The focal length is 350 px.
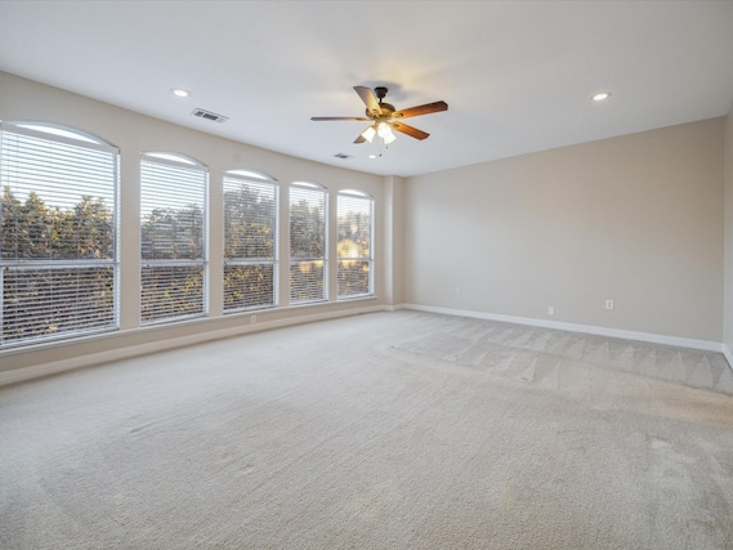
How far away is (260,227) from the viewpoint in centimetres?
545

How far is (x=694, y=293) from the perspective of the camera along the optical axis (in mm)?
4337

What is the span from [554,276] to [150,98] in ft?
19.2

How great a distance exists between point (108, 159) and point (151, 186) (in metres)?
0.49

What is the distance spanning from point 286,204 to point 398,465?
15.1ft

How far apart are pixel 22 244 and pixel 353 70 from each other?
3.49 metres

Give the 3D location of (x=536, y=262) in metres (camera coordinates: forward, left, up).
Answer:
(5.66, -2.77, 0.21)

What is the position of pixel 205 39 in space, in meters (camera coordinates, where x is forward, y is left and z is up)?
(2.67, 1.23, 1.80)

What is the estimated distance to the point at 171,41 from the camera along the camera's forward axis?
2690mm

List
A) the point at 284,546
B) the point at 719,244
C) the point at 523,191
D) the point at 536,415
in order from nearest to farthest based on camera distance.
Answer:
the point at 284,546 → the point at 536,415 → the point at 719,244 → the point at 523,191

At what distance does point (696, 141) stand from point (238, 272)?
6.22 m

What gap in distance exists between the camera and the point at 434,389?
307cm

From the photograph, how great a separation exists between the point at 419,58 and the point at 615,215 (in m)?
3.78

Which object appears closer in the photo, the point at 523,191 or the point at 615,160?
the point at 615,160

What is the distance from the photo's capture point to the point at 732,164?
367cm

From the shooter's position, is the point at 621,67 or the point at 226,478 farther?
the point at 621,67

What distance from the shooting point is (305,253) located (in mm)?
6104

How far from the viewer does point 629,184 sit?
475cm

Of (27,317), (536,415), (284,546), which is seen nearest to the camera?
(284,546)

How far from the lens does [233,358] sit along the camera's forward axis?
3971mm

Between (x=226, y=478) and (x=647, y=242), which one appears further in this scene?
(x=647, y=242)

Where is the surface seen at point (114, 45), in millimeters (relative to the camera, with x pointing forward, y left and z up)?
(2744, 1979, 1796)

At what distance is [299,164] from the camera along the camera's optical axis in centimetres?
592
